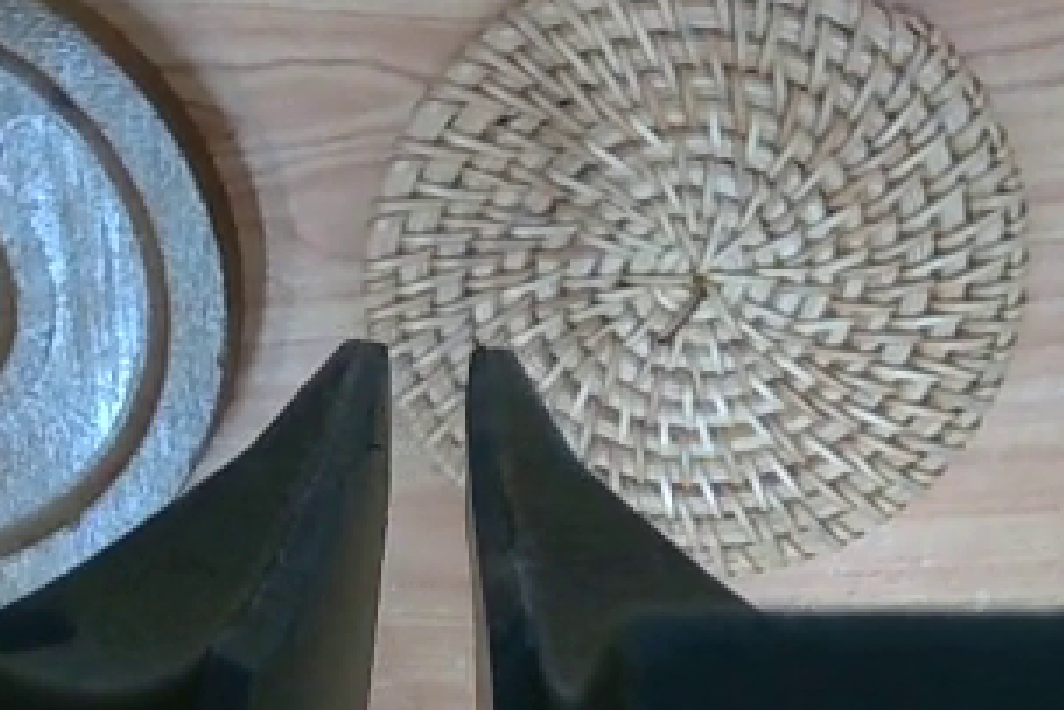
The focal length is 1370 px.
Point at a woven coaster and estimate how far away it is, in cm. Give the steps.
Pixel: (715, 187)
Edge pixels: (403, 141), (1005, 360)
Apparent size = √((1005 - 403)² + (360 - 141)²) = 641 px
Physical size ≈ 9.9 cm
Distance from the camera = focal length × physical size / apparent size = 1370 × 9.9 / 641 = 21.2 cm
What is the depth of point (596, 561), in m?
0.086
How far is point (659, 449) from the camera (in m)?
0.213
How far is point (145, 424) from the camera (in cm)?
21.0
